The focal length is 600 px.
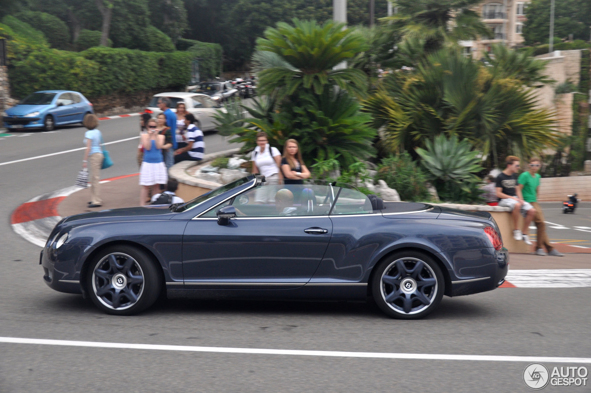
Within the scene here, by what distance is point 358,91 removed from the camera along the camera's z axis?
11070 mm

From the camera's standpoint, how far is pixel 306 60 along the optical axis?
11.0 meters

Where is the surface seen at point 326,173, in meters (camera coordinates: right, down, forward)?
(0.54, -0.41, 10.61)

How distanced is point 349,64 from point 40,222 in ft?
24.2

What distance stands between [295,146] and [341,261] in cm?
359

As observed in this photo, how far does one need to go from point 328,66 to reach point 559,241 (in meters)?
6.41

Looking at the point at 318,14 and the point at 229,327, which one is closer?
the point at 229,327

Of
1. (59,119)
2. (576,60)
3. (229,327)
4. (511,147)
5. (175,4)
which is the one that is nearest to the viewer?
(229,327)

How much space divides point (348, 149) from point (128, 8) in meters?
33.6

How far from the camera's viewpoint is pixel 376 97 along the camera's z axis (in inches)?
517

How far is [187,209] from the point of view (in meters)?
6.03

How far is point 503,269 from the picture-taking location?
604cm

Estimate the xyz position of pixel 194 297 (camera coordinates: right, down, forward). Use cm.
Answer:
(-105, 105, 624)

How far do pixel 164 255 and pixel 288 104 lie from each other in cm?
614

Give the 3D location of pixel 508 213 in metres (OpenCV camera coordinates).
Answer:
(3.62, 0.29, 10.22)

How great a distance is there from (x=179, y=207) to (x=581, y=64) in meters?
30.9

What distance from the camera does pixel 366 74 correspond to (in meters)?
14.5

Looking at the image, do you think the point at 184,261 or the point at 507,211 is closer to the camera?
the point at 184,261

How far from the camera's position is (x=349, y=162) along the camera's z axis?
36.4 ft

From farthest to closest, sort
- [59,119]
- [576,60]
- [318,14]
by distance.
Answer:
[318,14] > [576,60] > [59,119]

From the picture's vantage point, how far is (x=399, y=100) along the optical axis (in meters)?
13.1

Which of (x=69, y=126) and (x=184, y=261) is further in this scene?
(x=69, y=126)

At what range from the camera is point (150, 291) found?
5750 mm
